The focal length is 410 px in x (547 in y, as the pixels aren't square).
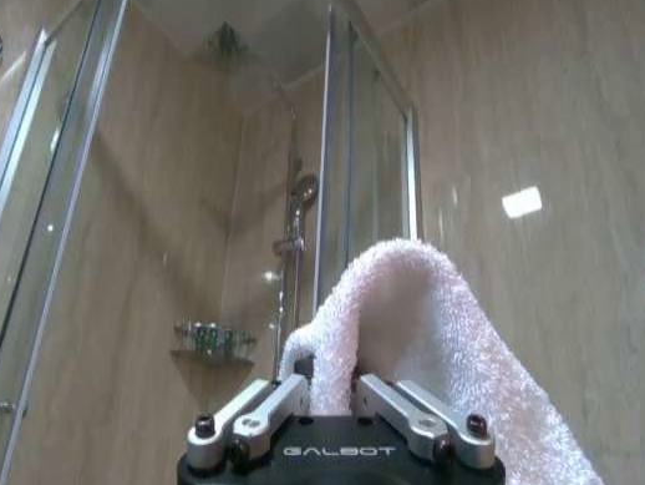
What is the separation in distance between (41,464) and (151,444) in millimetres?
344

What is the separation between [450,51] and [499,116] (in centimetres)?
29.1

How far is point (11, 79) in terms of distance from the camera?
45.65 inches

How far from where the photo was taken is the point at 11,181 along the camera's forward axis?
108.0 centimetres

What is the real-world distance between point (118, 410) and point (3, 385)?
64.7 cm

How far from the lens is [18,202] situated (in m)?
1.083

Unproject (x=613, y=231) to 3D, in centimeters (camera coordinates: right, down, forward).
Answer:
(70.5, -2.0, 101.4)

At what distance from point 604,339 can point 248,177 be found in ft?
4.590

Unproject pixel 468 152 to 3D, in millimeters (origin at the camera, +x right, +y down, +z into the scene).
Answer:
(452, -209, 1282)

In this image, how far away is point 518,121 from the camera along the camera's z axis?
1.223m

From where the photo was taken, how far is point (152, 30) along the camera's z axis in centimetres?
162.4

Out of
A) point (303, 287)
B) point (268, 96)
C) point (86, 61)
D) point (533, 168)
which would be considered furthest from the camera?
point (268, 96)

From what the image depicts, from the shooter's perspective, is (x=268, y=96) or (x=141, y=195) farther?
(x=268, y=96)

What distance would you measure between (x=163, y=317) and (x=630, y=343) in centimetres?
138.6

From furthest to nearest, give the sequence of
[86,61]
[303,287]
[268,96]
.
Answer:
1. [268,96]
2. [303,287]
3. [86,61]

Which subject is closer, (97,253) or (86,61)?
(86,61)

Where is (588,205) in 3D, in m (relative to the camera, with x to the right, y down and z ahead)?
(0.676, -0.071, 1.060)

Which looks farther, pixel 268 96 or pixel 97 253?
pixel 268 96

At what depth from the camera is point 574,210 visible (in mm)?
1072

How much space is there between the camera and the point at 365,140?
113.1 centimetres

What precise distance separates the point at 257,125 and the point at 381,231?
3.403 feet

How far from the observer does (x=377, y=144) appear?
1208 mm

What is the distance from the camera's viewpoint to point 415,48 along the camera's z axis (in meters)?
1.528
